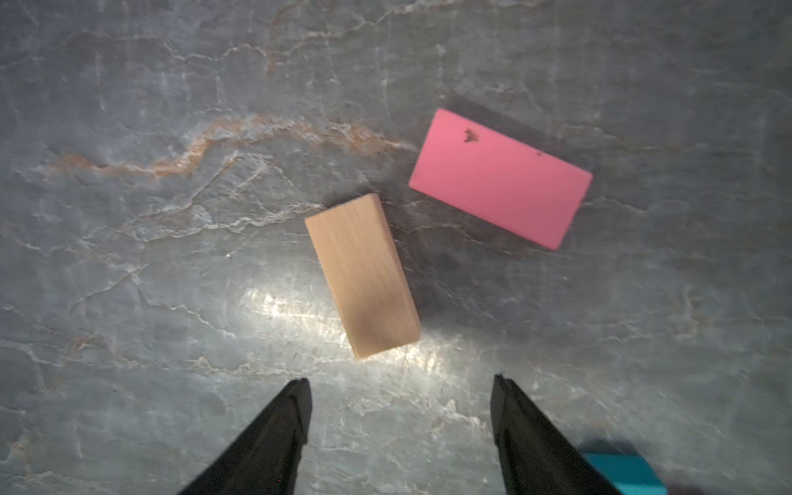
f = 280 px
1. Verify: width of the tan block seen at (362, 274) > 6cm?
No
2. For this image, determine the depth of the tan block seen at (362, 274). [centimeters] Number only.
11.2
3. What is the distance between the camera and the desk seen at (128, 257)? [centimeters] Number only.
13.5
4. Please tell me the depth of the pink block seen at (501, 177) as seen from the camera. [centimeters] Number only.
10.1
